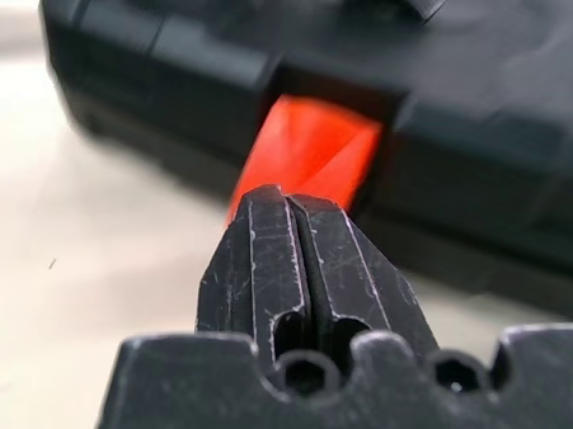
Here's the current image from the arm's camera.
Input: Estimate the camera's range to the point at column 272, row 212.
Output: ~8.1 centimetres
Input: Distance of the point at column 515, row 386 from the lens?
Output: ~5.1 centimetres
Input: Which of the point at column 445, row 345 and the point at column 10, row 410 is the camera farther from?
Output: The point at column 445, row 345
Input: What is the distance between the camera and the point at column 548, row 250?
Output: ~14.0 centimetres
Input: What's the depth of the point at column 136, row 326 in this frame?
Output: ~15.2 centimetres
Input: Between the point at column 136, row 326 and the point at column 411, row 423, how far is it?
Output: ~12.1 centimetres
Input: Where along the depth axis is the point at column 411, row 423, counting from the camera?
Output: ~4.7 centimetres
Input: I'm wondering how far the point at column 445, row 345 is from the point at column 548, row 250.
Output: ~4.0 centimetres
